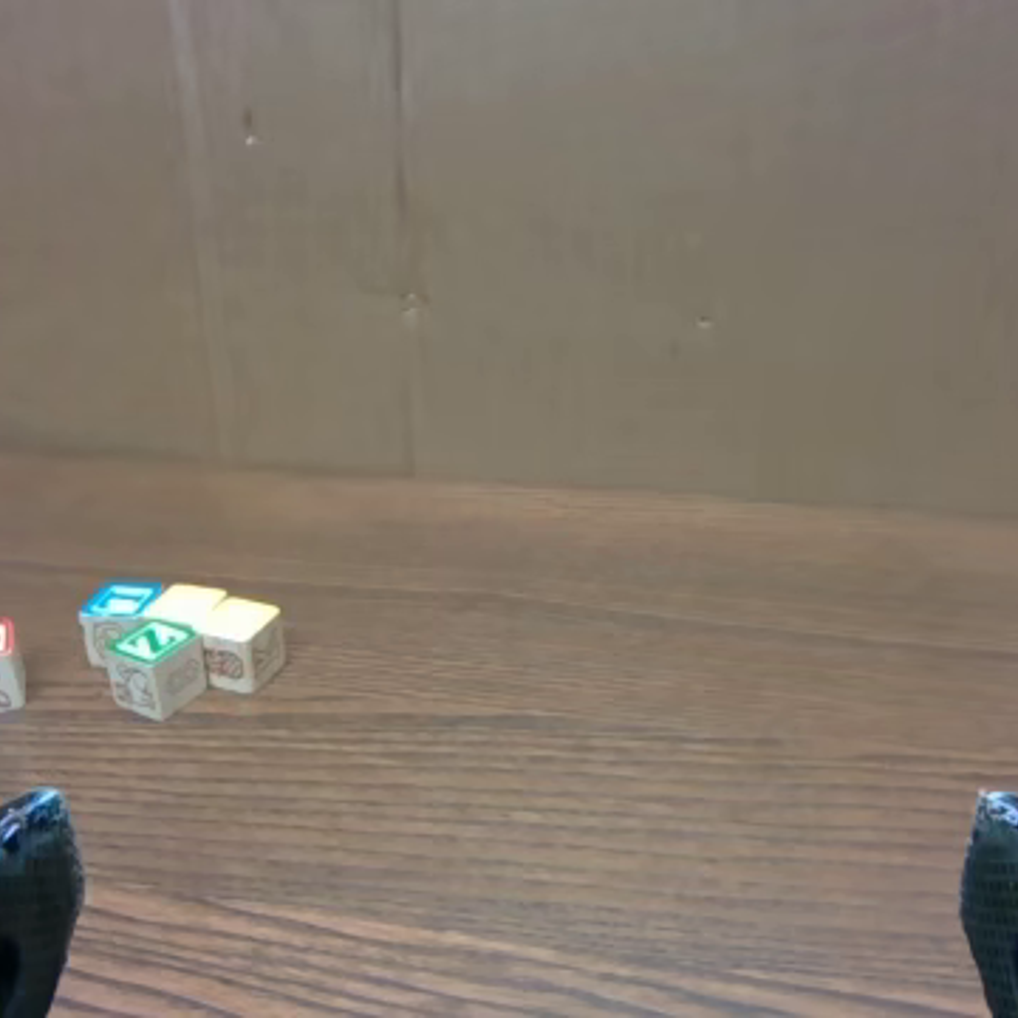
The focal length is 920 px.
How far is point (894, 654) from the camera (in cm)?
45.3
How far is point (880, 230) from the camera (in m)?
0.531
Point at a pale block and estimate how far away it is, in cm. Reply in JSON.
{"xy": [244, 626], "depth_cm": 41.8}
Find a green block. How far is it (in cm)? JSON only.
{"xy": [148, 646], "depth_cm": 40.2}
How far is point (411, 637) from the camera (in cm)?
46.6
